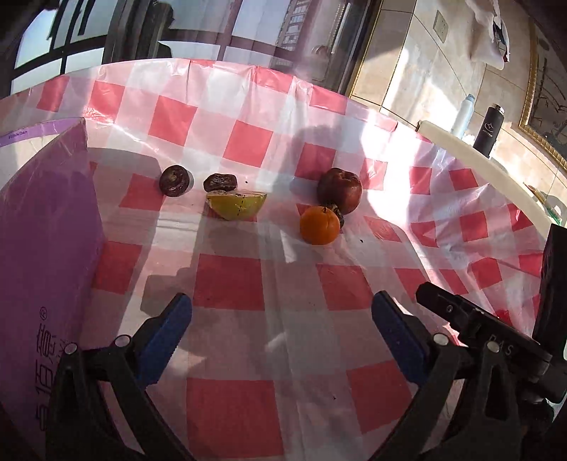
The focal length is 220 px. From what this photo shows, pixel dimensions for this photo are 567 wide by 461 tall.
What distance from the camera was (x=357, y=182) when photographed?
0.29m

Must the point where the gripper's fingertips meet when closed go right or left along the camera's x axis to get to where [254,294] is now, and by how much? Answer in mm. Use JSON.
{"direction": "left", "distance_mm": 23}

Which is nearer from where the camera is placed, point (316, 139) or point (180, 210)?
point (180, 210)

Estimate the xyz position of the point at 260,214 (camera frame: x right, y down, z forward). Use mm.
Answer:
(-27, -23, 259)

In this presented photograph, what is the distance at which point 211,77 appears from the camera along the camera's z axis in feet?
0.68

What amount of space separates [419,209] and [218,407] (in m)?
0.42

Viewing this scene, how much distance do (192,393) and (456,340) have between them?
27.8 cm

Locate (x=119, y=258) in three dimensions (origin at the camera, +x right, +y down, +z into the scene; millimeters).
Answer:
(-144, 22, 153)

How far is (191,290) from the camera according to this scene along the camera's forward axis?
158mm

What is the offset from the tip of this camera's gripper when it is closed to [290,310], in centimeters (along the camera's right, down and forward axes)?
(0.6, 2.8, 3.9)

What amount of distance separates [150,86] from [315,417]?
0.36 metres

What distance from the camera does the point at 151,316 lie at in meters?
0.13

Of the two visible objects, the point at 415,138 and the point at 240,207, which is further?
the point at 415,138

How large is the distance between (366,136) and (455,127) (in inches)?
18.98

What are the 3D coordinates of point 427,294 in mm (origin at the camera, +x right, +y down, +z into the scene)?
(119, 50, 146)

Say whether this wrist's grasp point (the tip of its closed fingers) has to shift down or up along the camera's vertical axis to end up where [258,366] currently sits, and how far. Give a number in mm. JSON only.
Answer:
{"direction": "down", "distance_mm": 54}

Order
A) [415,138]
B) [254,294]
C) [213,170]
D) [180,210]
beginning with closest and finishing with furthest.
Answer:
1. [254,294]
2. [180,210]
3. [213,170]
4. [415,138]

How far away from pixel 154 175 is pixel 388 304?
28.2 centimetres

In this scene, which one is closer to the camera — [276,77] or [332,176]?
[276,77]

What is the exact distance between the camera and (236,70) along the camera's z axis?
0.21m

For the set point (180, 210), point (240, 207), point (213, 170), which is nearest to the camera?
point (240, 207)

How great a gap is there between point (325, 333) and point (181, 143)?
26.8 cm

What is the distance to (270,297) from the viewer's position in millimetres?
174

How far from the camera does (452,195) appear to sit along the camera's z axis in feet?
1.07

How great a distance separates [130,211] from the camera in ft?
0.65

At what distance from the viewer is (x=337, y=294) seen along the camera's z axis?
0.642ft

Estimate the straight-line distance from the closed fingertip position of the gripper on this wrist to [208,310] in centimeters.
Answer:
6.2
